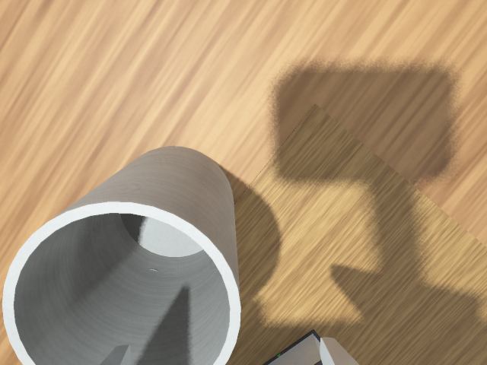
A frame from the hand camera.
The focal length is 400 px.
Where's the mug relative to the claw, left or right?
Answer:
Left, judging by the image.
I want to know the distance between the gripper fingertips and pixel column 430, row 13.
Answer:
About 7.5in straight-line.
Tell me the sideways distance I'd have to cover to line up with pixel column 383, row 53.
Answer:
I'd say 3.3in right.
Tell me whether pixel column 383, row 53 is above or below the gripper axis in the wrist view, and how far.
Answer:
3.6in up relative to the gripper axis.
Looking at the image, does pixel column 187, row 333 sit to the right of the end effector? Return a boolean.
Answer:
False
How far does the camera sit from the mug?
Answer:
Its depth is about 7.6in.
